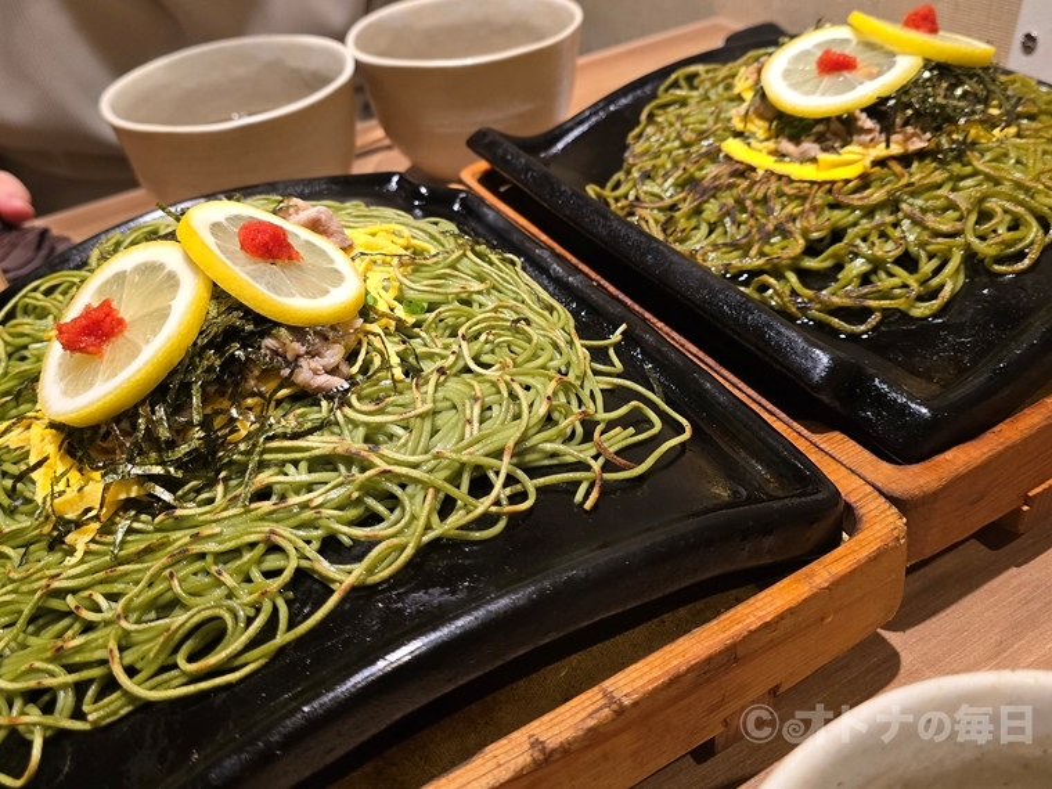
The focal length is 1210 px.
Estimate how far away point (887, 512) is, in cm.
34.4
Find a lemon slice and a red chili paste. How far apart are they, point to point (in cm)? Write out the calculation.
Lemon slice: at (276, 278), depth ≈ 36.0 cm
Red chili paste: at (92, 328), depth ≈ 35.3 cm
Difference in the image plane ≈ 5.4 cm
Depth difference = 36.0 − 35.3 = 0.7 cm
Straight-line distance = √(difference in the image plane² + depth difference²) = √(5.4² + 0.7²) = 5.4 cm
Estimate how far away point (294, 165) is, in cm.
52.5
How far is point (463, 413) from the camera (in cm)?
37.0
